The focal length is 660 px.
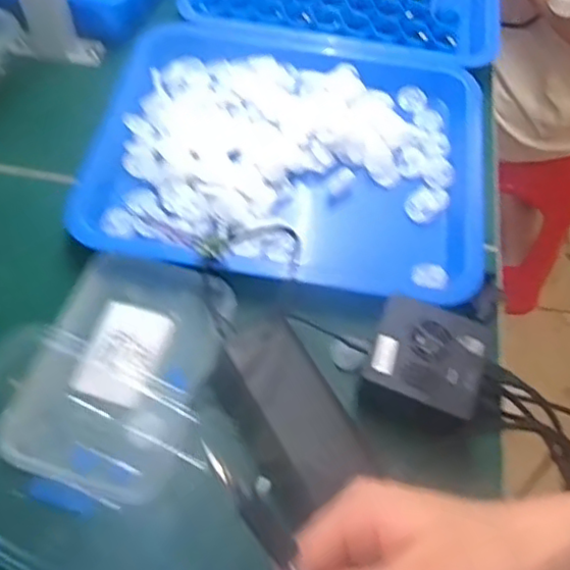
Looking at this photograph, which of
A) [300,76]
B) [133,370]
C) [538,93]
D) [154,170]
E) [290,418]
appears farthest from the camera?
[538,93]

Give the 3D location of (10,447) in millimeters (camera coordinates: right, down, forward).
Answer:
(-183, 106, 458)

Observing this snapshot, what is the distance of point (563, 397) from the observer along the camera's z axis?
127.2 cm

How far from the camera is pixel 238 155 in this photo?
22.22 inches

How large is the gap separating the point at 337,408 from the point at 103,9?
0.44m

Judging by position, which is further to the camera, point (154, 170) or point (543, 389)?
point (543, 389)

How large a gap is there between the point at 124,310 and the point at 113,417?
83 millimetres

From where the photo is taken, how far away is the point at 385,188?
576 millimetres

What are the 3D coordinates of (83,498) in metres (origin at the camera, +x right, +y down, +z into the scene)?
(-0.132, 0.137, 0.451)

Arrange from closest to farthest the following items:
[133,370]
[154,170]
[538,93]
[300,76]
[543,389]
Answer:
[133,370] → [154,170] → [300,76] → [538,93] → [543,389]

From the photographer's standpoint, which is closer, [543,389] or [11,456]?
[11,456]

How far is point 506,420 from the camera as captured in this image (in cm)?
48.4

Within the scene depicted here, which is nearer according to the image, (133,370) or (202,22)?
(133,370)

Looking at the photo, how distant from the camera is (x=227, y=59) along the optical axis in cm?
62.2

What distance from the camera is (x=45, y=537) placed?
1.441ft

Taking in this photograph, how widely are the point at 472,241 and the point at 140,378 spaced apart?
11.14 inches

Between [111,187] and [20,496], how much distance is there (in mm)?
244

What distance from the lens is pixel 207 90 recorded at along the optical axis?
0.60 meters

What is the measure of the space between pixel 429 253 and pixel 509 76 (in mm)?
443

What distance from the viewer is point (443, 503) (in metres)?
0.29

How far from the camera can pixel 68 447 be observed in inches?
18.17

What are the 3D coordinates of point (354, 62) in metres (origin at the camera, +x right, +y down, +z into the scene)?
(0.069, -0.220, 0.626)

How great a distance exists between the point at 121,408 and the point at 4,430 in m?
0.08
